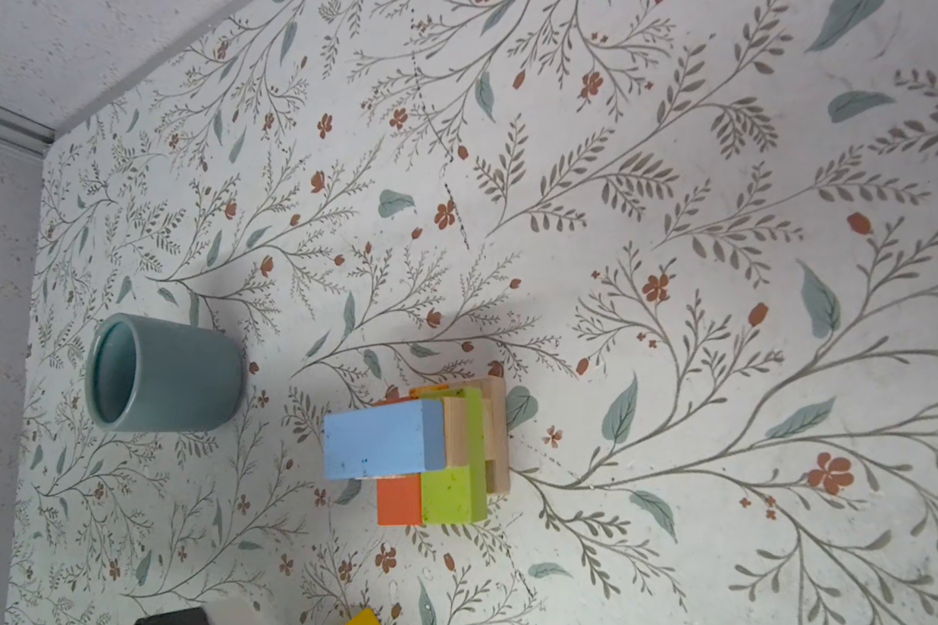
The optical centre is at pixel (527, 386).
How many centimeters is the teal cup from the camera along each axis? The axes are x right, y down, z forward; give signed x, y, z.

(-24.6, -1.1, 34.1)

